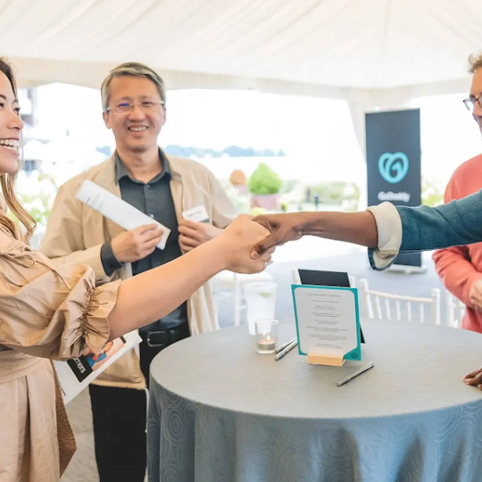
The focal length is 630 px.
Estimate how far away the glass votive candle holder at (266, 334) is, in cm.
173.6
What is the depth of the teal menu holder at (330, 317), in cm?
155.0
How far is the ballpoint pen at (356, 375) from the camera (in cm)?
148.2
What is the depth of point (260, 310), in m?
1.817
